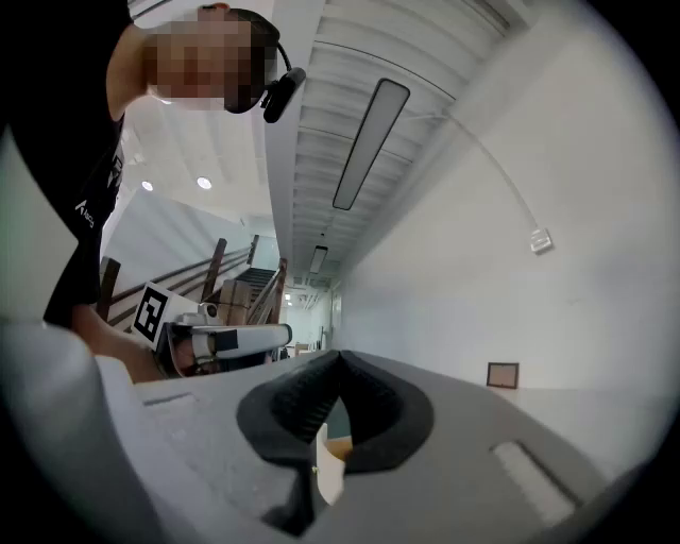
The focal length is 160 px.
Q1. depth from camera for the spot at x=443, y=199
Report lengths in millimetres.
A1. 1064 millimetres, roughly.

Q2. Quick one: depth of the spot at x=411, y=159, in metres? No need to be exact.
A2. 1.47 metres or so.

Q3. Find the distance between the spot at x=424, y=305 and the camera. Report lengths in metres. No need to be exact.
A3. It's 1.18 metres away.

